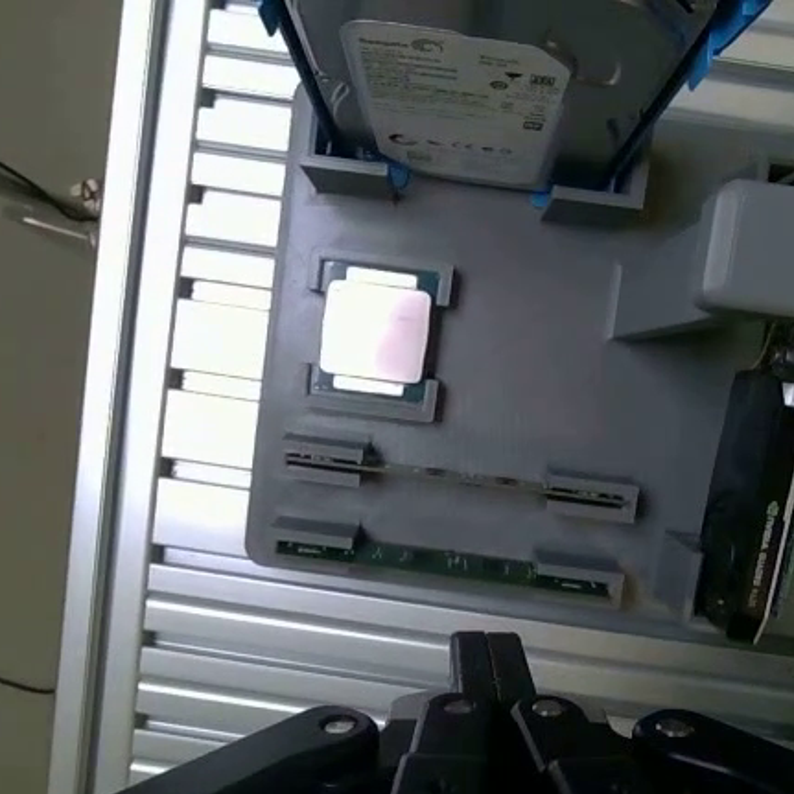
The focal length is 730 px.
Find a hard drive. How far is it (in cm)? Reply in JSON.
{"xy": [525, 93], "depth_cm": 20.5}
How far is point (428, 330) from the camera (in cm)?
29.3
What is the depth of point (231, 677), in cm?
33.1
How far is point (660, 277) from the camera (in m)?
0.235
